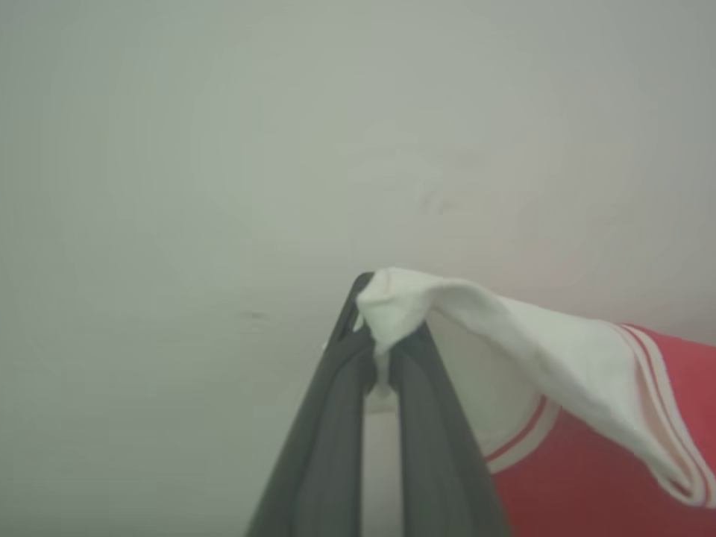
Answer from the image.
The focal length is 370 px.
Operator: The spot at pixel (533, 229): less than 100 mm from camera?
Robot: No.
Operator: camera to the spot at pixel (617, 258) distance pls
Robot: Approximately 23.6 cm.
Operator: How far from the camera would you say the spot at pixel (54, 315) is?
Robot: Approximately 26.6 cm.
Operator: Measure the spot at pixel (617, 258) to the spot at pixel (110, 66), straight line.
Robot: Approximately 33.6 cm.
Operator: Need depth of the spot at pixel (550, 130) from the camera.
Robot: Approximately 20.6 cm.
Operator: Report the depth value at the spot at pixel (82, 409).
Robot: Approximately 29.9 cm.
